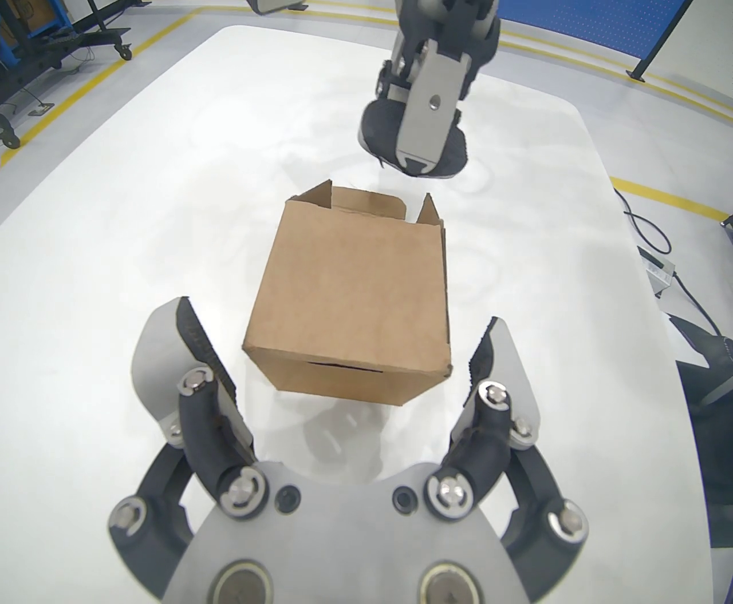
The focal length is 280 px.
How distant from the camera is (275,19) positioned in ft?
6.611

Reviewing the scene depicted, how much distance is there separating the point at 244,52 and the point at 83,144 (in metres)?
0.266

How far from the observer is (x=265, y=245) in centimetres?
22.3

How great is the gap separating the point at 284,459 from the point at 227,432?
0.308ft

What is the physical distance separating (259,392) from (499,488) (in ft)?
0.508

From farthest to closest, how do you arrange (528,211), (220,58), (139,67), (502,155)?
(139,67), (220,58), (502,155), (528,211)

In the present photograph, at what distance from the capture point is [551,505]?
6.2 centimetres

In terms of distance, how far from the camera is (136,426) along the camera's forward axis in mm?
153

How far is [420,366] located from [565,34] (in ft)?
11.237

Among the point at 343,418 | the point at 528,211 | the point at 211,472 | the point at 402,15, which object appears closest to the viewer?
the point at 211,472

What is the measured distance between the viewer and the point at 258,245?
222 millimetres

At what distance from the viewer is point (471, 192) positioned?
27.9 cm

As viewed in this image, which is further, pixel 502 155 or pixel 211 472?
pixel 502 155

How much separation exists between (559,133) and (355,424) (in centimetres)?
46.4

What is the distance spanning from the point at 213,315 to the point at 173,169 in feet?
0.558

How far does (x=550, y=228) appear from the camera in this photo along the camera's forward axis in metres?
0.267

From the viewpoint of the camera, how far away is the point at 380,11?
205.0 centimetres

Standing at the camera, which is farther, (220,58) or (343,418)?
(220,58)

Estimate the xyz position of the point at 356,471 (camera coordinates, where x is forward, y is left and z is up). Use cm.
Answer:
(15.4, -0.4, -9.4)

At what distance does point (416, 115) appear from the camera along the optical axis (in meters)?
0.121

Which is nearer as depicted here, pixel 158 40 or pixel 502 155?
pixel 502 155

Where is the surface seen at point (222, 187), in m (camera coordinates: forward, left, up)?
(0.248, 0.118, 0.110)

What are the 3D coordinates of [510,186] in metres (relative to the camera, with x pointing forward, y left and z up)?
(0.290, -0.174, 0.131)
